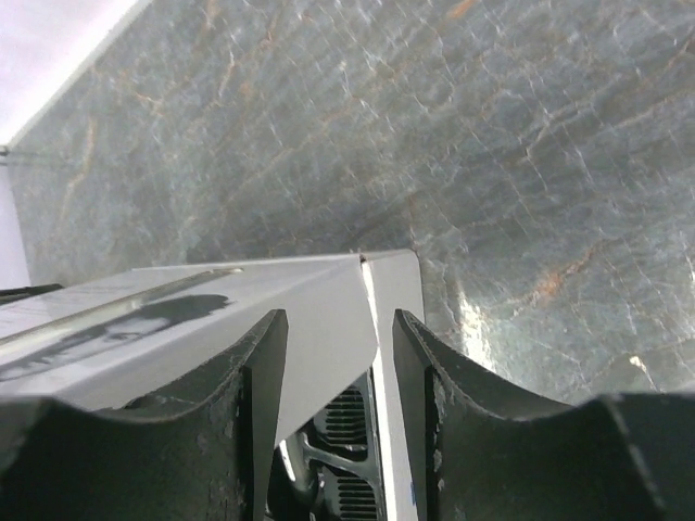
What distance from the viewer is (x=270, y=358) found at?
11.5cm

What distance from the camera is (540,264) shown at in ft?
0.778

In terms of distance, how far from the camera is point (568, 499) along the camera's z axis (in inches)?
1.65

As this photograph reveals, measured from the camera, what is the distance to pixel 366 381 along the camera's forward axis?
0.822 feet

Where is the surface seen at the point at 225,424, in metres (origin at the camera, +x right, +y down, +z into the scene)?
(-0.021, 0.028, 0.073)

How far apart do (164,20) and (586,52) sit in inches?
15.36

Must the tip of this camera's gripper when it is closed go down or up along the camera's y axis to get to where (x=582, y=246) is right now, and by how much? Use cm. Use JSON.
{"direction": "up", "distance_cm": 2.9}

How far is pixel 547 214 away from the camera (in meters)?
0.232

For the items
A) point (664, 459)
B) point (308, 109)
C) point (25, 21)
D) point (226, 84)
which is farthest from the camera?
point (25, 21)

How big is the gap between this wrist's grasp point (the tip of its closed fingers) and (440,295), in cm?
14.2

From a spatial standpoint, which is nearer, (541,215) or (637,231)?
(637,231)

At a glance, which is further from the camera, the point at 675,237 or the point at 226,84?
the point at 226,84

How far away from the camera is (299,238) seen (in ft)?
1.129

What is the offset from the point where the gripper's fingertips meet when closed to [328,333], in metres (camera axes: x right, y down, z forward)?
(-0.006, 0.012, 0.046)

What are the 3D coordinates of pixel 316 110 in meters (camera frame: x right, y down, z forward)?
(-0.022, -0.114, 0.319)

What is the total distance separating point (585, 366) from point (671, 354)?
0.128ft

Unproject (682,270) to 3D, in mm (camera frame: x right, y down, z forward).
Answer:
(160, 4, 200)

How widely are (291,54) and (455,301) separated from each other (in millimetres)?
224

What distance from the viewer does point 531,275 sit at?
0.789 feet

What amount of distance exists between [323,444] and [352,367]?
10.6cm

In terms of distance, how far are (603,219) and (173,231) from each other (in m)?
0.394

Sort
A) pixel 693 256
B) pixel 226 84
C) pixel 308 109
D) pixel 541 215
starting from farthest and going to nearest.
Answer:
pixel 226 84 > pixel 308 109 > pixel 541 215 > pixel 693 256

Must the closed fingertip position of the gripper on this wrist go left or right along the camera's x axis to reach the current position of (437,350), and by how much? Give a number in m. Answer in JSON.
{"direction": "right", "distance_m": 0.025}

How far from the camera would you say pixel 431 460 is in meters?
0.088

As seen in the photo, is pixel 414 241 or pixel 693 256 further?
pixel 414 241

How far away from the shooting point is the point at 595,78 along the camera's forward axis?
0.693 feet

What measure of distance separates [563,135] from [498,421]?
0.214 metres
